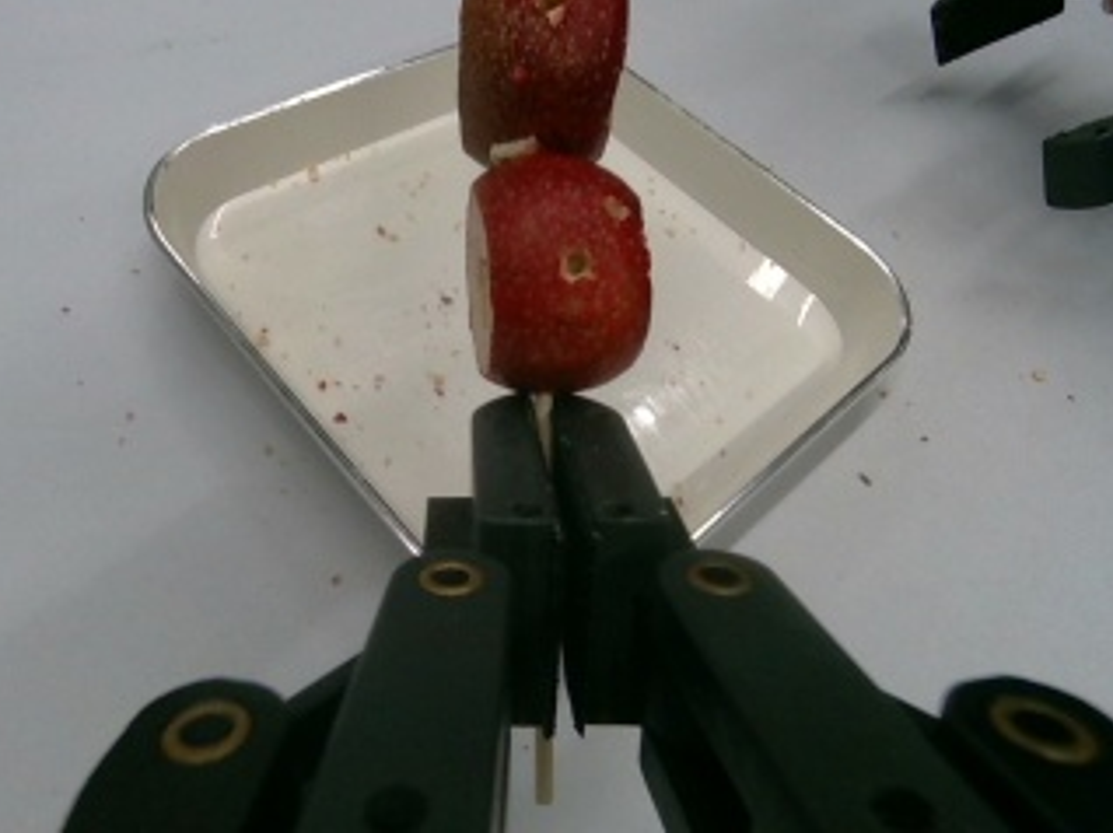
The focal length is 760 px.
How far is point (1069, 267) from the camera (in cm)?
24.0
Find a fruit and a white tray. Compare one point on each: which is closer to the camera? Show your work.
Fruit: at (558, 243), depth ~ 8.2 cm
White tray: at (306, 197), depth ~ 20.4 cm
Depths: 8.2 < 20.4
Closer to the camera: fruit
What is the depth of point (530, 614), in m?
0.075
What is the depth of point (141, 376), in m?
0.169
